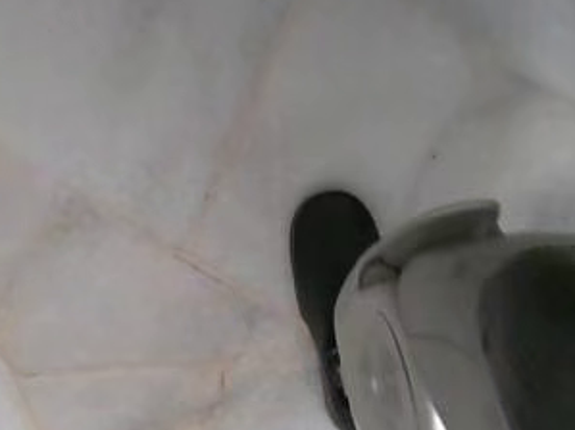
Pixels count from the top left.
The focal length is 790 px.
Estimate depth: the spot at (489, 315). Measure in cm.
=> 10.7 cm
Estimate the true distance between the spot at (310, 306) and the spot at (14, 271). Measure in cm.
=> 23.4 cm
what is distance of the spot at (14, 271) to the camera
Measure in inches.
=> 23.2 in
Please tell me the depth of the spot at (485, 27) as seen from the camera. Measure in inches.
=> 23.4 in
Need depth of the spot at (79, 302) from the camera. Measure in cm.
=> 59.2 cm
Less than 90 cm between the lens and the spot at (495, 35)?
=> yes
